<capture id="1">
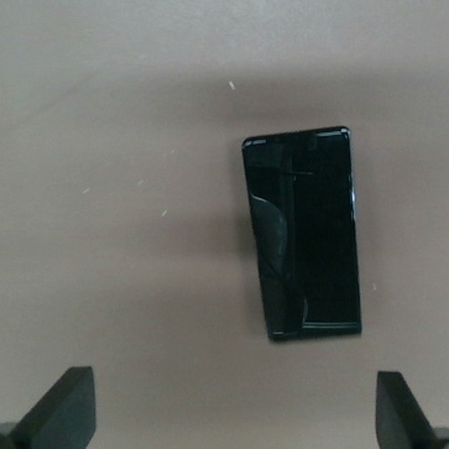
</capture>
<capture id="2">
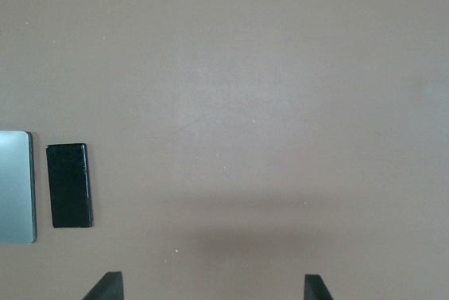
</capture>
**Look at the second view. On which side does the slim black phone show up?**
left

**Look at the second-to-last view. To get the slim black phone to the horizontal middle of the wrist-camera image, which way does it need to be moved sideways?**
left

